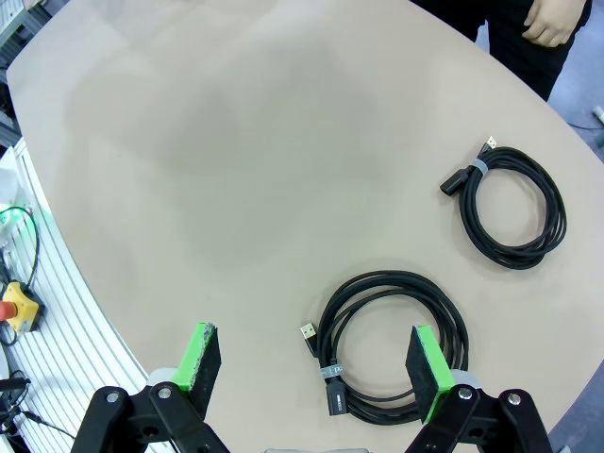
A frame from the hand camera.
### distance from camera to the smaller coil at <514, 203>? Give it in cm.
33.3 cm.

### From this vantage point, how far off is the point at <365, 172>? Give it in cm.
36.2 cm.

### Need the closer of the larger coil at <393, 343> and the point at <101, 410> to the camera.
The point at <101, 410>.

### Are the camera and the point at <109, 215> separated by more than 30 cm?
Yes.

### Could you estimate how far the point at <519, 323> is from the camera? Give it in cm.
30.8 cm.

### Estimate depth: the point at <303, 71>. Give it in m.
0.398 m.

